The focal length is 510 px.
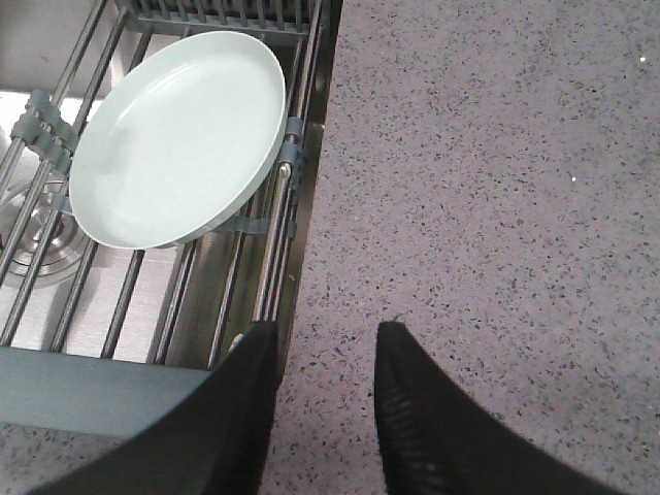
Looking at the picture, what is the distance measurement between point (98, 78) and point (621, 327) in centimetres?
41.5

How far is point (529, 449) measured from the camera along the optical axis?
2.77 inches

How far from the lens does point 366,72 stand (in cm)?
36.1

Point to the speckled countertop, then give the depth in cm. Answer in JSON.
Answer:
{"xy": [495, 206], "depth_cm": 31.3}

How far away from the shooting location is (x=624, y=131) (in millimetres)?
333

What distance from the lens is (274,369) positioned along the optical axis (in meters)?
0.107

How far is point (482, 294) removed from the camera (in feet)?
0.951

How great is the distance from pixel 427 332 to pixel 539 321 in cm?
6.1

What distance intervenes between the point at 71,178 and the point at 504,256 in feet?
0.998

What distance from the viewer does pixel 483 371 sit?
0.272 m

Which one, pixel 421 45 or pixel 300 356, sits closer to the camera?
pixel 300 356

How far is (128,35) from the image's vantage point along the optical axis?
0.457 metres

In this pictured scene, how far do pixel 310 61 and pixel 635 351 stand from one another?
0.291 meters

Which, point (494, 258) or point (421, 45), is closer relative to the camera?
point (494, 258)

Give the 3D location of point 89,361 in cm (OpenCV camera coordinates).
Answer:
(-13.0, 7.0, 27.6)

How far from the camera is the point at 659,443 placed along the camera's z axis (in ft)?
0.832

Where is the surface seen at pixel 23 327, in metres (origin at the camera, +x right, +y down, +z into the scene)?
(-0.211, 0.066, 0.350)

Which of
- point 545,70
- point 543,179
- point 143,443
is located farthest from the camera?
point 545,70
